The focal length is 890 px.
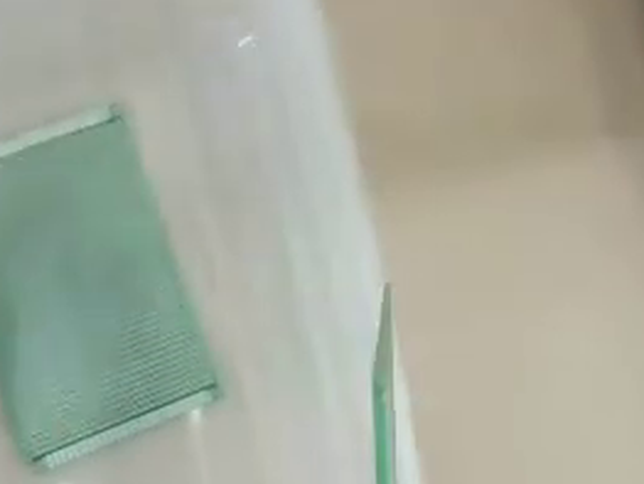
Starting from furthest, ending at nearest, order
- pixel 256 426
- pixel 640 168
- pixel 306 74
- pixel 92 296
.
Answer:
pixel 640 168 > pixel 256 426 > pixel 92 296 > pixel 306 74

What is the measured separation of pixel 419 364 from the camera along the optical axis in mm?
373

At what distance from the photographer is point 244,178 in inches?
13.48

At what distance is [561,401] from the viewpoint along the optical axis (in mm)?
398

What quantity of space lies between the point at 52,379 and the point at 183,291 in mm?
59

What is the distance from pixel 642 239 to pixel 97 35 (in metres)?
0.27

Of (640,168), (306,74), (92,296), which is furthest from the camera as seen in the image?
(640,168)

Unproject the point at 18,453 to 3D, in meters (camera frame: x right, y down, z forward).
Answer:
(-0.116, 0.077, 0.316)

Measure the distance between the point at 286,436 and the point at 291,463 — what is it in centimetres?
1.2

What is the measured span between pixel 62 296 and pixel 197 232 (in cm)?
5.6

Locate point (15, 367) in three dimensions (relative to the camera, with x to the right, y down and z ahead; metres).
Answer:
(-0.114, 0.044, 0.314)

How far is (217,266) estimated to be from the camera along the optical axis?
0.34m

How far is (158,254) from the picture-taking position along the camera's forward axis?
0.33 m

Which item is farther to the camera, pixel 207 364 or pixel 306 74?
pixel 207 364

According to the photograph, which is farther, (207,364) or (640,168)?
(640,168)

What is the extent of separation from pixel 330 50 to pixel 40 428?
0.607 feet

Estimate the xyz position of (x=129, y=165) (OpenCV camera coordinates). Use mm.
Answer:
(-72, -29, 325)

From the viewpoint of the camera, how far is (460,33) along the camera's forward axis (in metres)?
0.37

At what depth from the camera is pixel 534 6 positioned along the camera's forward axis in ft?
1.26

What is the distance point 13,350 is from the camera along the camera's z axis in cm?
31.4

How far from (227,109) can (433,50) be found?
9.3 centimetres

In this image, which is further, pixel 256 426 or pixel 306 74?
pixel 256 426

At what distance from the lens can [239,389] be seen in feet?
1.13
